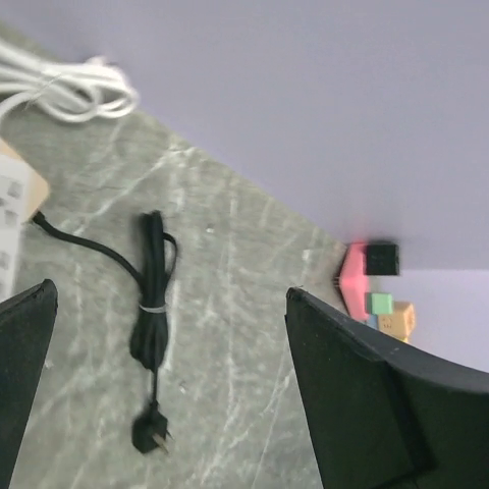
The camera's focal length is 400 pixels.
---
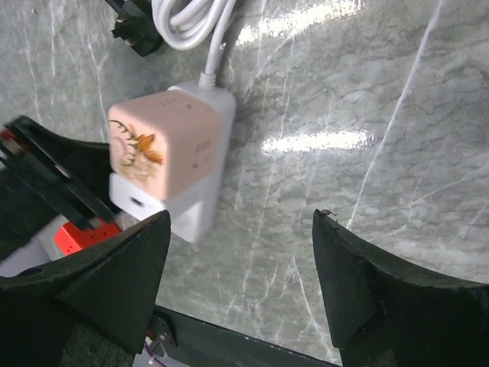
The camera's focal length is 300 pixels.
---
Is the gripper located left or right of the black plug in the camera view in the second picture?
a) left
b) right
b
